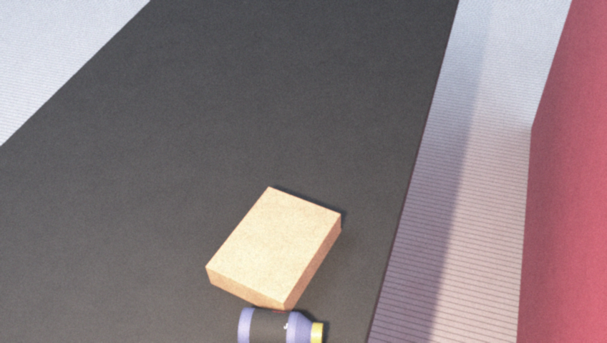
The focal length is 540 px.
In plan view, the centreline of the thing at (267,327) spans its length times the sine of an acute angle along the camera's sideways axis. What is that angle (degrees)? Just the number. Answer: 78
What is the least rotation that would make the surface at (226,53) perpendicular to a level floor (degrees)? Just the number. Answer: 90
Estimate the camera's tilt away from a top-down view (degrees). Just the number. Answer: 44
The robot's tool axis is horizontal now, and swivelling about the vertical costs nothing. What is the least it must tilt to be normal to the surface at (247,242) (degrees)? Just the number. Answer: 90
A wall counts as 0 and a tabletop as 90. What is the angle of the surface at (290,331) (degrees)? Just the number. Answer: 65
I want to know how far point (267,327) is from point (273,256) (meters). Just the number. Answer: 0.12
